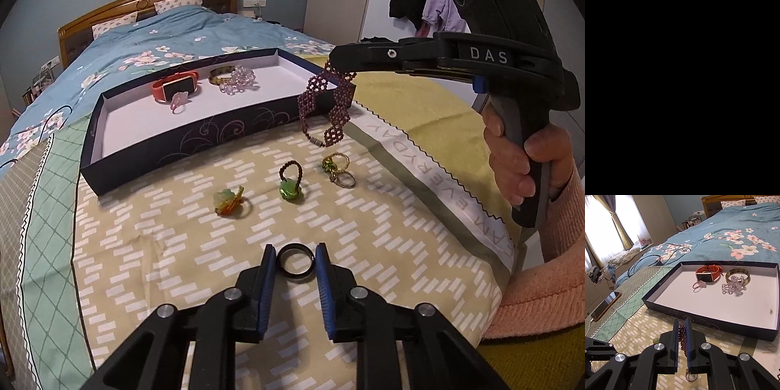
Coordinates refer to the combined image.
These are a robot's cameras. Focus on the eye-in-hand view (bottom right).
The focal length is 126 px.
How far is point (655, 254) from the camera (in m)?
1.020
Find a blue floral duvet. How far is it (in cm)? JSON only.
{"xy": [761, 242], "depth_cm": 56.4}
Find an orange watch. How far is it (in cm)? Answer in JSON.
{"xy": [708, 274], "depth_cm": 30.3}
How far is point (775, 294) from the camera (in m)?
0.205
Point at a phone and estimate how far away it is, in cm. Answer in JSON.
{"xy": [606, 305], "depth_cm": 41.6}
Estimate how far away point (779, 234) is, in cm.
61.7
